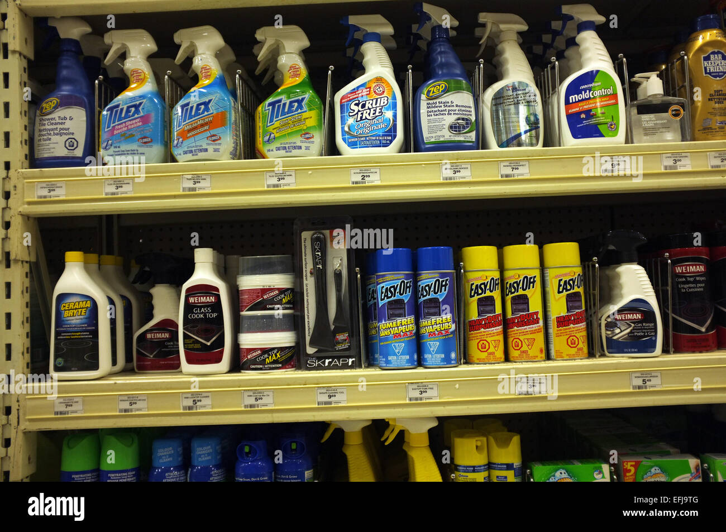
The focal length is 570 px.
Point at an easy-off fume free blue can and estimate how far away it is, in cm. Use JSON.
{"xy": [396, 308], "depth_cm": 100.7}
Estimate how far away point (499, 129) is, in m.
1.07
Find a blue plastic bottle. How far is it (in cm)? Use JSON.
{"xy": [66, 105], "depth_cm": 106.7}
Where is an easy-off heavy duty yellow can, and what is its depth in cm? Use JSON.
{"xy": [523, 303], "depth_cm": 102.4}
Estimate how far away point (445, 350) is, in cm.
99.7
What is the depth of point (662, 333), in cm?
102.3
